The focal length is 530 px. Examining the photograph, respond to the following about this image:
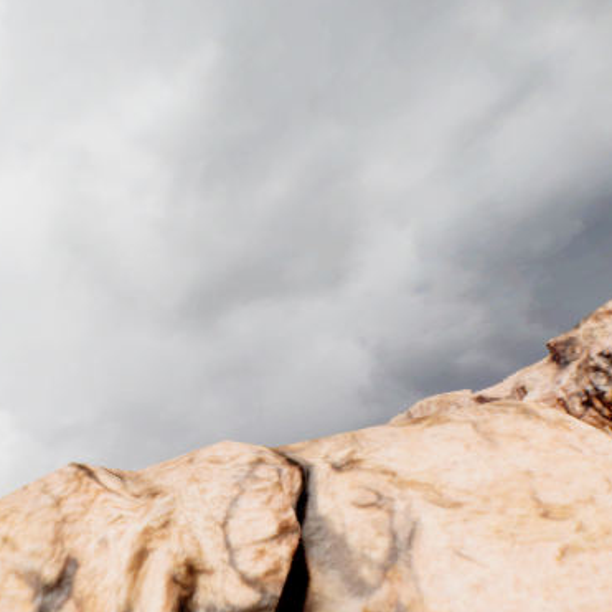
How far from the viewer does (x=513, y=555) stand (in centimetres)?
816

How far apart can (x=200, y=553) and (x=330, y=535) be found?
272 cm

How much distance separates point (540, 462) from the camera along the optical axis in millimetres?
10382

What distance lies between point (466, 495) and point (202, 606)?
5260mm

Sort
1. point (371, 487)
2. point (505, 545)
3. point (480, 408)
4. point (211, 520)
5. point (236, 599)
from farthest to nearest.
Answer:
point (480, 408) > point (371, 487) > point (505, 545) > point (211, 520) > point (236, 599)

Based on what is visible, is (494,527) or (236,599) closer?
(236,599)

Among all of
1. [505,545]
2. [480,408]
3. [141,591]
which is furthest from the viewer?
[480,408]

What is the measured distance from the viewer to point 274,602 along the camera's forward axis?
20.0 feet

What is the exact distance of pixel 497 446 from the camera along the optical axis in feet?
35.9

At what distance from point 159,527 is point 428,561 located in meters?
4.13

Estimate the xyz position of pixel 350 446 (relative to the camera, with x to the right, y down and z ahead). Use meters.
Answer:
(0.81, 2.95, 10.76)

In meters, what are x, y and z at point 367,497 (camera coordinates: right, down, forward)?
(0.98, 3.40, 9.19)

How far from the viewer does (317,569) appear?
7823mm

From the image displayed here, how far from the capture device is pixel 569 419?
12.3 meters

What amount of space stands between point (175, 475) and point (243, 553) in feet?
6.35

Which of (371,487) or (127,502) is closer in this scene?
(127,502)

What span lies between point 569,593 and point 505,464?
2812 millimetres

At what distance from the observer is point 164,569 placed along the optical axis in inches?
227

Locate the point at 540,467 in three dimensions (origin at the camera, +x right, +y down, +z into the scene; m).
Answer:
(4.14, 3.06, 10.20)

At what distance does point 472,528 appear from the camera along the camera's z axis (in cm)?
860

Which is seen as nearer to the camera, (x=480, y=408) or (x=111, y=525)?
(x=111, y=525)

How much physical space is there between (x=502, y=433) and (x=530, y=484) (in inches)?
77.1

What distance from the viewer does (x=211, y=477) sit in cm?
806
